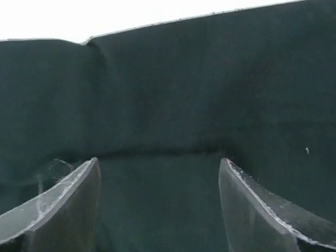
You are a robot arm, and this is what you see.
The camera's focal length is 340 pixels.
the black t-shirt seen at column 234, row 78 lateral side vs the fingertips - Right
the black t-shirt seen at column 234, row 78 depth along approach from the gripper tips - 4 in
